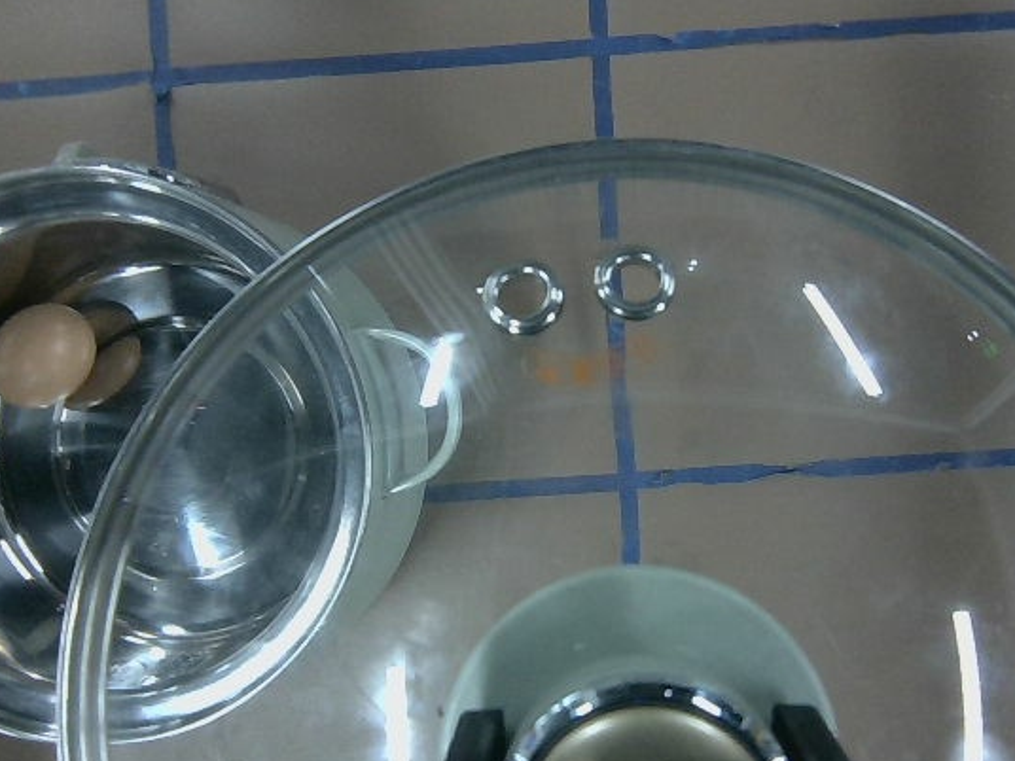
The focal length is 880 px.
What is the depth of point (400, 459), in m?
0.38
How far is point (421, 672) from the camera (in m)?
0.50
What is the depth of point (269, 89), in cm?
48.3
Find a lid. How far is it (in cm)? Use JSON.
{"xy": [707, 390], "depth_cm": 47.7}
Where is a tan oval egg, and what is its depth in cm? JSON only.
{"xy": [42, 353], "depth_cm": 42.0}
